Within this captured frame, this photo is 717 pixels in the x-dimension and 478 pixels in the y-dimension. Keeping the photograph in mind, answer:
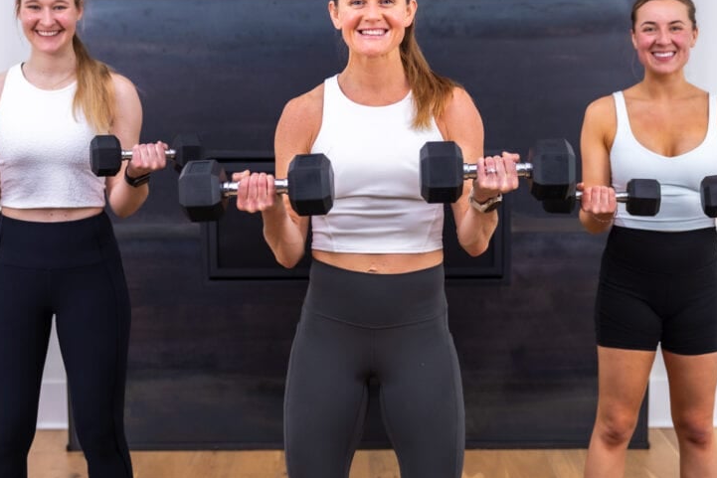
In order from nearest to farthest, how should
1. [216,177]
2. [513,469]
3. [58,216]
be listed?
[216,177] < [58,216] < [513,469]

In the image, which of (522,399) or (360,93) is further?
(522,399)

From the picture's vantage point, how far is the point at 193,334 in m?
3.61

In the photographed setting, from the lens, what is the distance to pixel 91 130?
93.1 inches

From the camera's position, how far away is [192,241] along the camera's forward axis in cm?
358

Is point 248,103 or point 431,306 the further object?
point 248,103

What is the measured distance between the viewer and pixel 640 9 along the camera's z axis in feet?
8.10

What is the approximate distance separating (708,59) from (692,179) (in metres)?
1.42

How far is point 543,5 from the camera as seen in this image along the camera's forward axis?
350 centimetres

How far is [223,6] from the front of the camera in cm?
349

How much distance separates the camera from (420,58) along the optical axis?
2.03 metres

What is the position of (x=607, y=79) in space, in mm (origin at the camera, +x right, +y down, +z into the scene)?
(819, -527, 3530)

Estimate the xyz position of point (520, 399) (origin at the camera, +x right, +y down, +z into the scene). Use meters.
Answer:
(0.55, 0.55, 3.63)

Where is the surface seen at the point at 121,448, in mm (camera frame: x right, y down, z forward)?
(-543, 481, 2445)

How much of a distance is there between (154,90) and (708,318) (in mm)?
1956

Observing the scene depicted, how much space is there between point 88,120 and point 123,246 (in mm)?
1275

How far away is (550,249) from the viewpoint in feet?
11.8

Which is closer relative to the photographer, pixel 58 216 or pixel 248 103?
pixel 58 216

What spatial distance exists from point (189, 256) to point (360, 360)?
1.75m

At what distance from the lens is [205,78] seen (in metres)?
3.51

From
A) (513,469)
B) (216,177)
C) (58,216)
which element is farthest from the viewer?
(513,469)

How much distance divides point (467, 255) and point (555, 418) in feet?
2.11

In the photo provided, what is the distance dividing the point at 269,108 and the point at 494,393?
1.22 m
